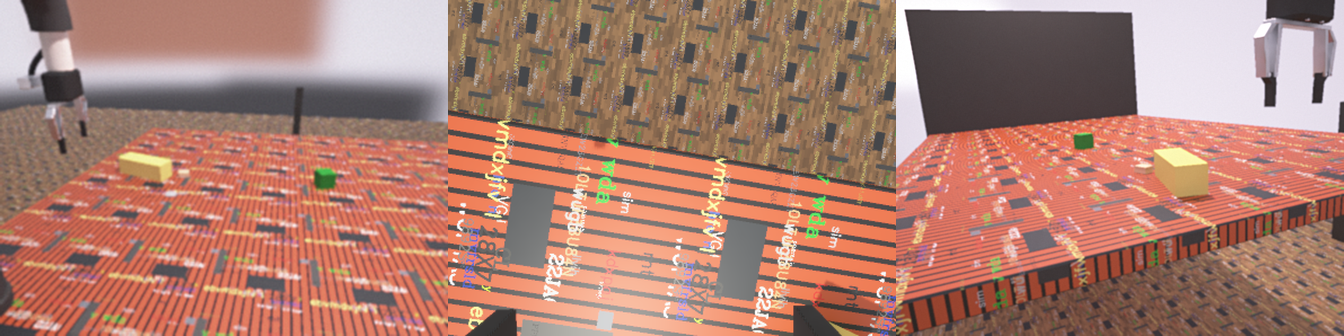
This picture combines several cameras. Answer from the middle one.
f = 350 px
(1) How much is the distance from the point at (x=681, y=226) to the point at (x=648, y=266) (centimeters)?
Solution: 3.8 centimeters
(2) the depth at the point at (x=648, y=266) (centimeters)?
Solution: 25.1 centimeters
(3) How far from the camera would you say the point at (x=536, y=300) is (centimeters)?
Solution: 25.2 centimeters
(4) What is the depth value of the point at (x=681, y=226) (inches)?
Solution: 9.8 inches
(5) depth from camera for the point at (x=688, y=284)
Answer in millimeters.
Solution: 253 millimeters
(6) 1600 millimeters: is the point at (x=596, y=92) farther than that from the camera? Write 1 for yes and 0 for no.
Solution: 0
